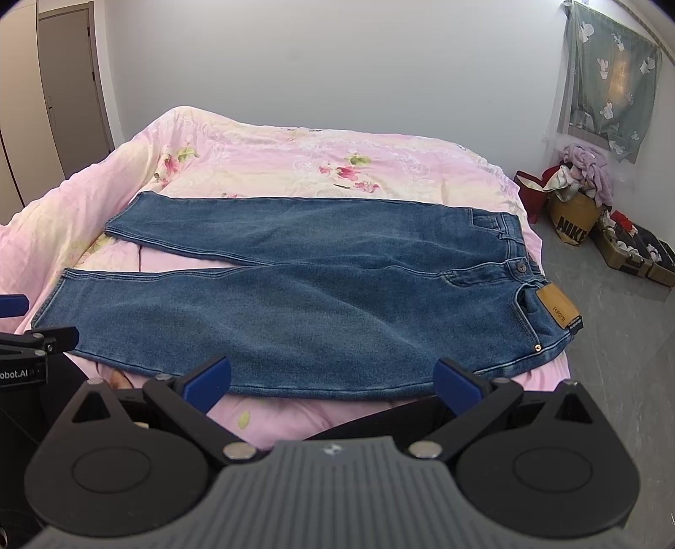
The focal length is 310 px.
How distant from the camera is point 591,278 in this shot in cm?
145.6

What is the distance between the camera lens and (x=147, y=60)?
79.13 inches

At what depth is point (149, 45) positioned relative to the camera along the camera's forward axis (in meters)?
1.899

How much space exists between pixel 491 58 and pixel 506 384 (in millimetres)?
2236

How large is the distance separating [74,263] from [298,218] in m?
0.519

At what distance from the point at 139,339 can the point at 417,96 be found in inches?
82.50

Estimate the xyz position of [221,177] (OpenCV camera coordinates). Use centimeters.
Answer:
(-31.7, -29.7, 81.4)

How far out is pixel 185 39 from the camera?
1.829 meters

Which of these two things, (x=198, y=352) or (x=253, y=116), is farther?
(x=253, y=116)

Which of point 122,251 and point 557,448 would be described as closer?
point 557,448

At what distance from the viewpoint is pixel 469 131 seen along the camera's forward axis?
185.7 centimetres

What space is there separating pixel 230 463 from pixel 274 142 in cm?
108.4

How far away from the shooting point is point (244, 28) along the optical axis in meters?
1.700

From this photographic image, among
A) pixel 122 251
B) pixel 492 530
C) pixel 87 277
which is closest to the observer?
pixel 492 530

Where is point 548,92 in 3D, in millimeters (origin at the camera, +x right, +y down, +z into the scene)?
(1456, -1302, 1489)

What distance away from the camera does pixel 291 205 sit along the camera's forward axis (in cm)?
67.4

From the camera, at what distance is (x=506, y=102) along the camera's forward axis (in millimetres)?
1640

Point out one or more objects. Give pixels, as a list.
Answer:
- door (68,85)
